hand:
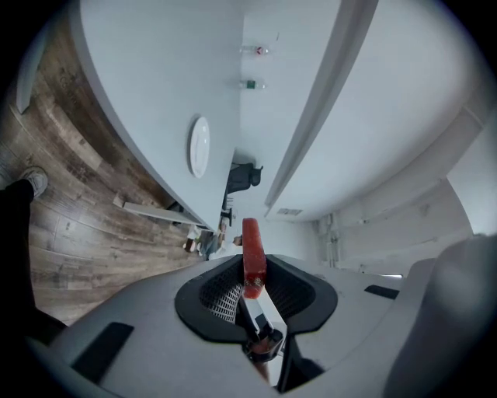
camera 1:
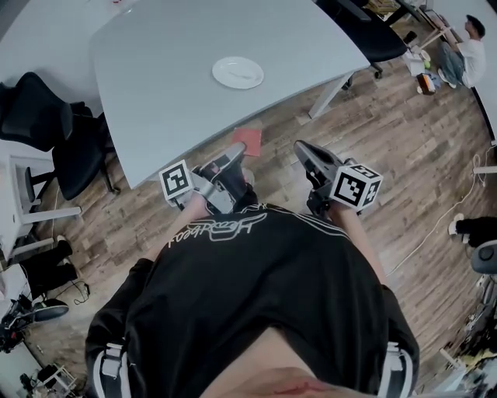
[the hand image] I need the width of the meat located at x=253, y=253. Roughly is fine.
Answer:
2 cm
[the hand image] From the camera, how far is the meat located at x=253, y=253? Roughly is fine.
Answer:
10 cm
